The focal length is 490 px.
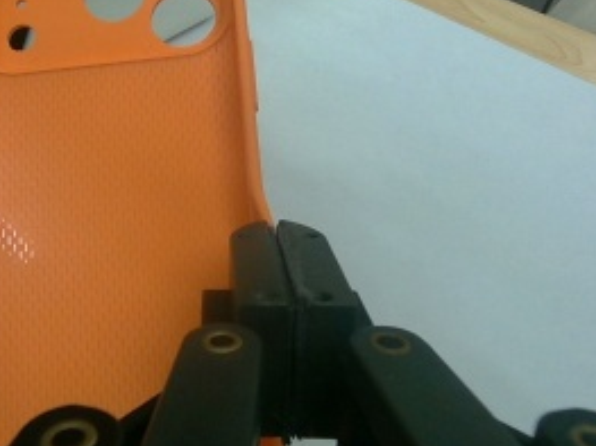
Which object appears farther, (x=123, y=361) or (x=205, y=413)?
(x=123, y=361)

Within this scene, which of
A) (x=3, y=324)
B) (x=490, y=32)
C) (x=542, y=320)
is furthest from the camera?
(x=490, y=32)

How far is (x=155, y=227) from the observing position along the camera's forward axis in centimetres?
9.9

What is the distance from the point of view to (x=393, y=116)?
332 mm

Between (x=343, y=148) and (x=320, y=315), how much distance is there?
246mm

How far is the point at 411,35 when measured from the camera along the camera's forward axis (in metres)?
0.388

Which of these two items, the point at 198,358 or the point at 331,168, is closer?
the point at 198,358

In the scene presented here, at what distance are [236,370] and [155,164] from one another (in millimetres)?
56

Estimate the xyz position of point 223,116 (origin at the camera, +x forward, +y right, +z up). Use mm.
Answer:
(107, -17, 23)

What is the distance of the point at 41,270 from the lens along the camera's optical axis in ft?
0.310

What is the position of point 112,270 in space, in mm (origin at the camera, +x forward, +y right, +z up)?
(97, -38, -10)

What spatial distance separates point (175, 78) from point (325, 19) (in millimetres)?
316

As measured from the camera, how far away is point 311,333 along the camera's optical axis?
73 millimetres

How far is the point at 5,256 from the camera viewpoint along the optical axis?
0.094 meters

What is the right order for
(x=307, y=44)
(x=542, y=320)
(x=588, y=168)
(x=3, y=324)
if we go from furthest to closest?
(x=307, y=44), (x=588, y=168), (x=542, y=320), (x=3, y=324)

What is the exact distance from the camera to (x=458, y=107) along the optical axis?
1.124ft

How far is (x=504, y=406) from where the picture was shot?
8.84 inches

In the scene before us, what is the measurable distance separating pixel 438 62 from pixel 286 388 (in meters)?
0.343

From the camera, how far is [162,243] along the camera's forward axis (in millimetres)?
99

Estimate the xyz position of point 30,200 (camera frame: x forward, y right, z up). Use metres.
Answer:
(0.097, -0.057, 0.005)

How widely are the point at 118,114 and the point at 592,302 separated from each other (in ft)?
0.818

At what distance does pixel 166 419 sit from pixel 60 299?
0.054 metres

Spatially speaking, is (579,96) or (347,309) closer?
(347,309)
